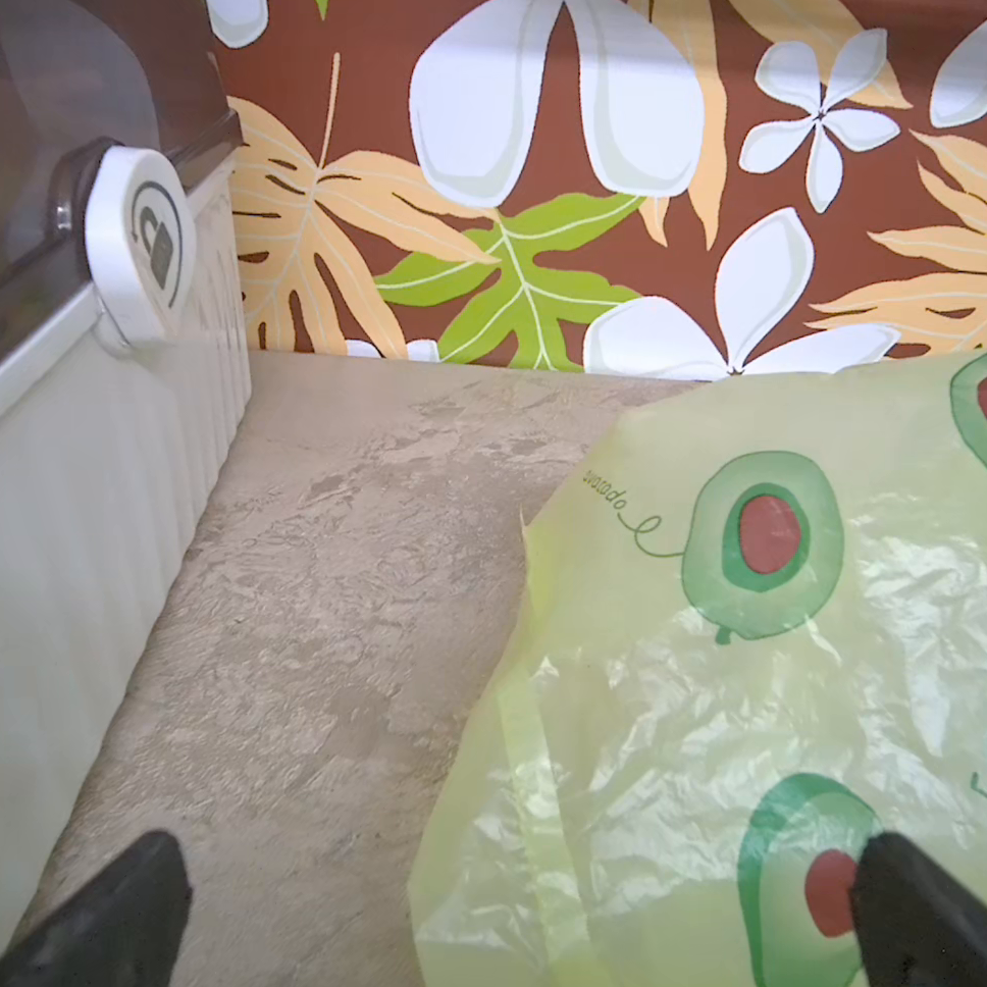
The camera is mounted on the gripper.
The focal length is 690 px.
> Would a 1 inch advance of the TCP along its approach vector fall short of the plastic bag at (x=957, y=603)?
yes
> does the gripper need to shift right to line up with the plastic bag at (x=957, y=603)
yes
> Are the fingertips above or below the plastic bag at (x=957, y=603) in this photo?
below
